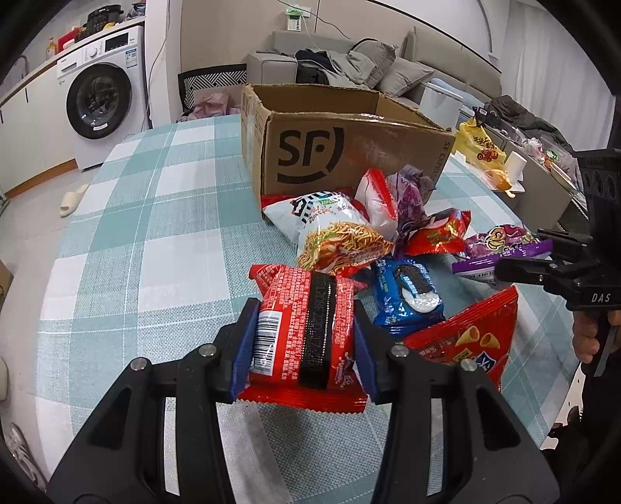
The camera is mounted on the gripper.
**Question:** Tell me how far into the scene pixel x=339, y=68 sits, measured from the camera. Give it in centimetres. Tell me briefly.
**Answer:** Pixel x=339, y=68 has a depth from the camera of 143.1 cm.

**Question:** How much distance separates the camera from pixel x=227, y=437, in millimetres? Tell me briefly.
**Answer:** Along the camera's viewing axis, pixel x=227, y=437 is 116 mm out.

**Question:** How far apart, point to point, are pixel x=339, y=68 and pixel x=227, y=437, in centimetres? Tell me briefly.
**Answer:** From pixel x=339, y=68 to pixel x=227, y=437 it is 197.3 cm.

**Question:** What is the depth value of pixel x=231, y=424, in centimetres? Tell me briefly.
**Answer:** The estimated depth of pixel x=231, y=424 from the camera is 12.4 cm.

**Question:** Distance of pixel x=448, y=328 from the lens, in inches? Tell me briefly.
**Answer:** Measured from the camera, pixel x=448, y=328 is 5.9 in away.

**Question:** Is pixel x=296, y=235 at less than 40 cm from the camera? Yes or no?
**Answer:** Yes

